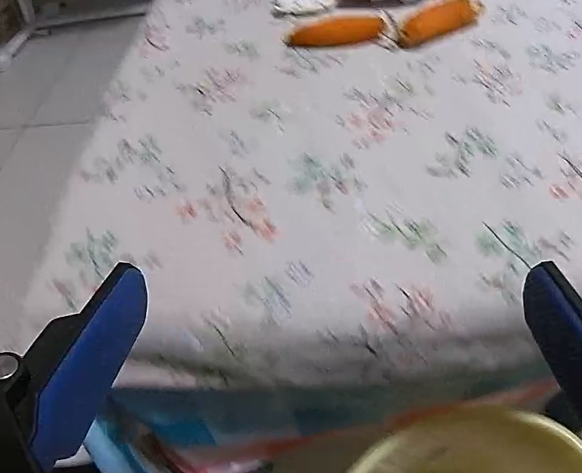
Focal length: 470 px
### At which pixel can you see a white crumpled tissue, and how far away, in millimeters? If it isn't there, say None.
column 301, row 1, 374 millimeters

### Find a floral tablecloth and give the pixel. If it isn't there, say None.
column 413, row 134

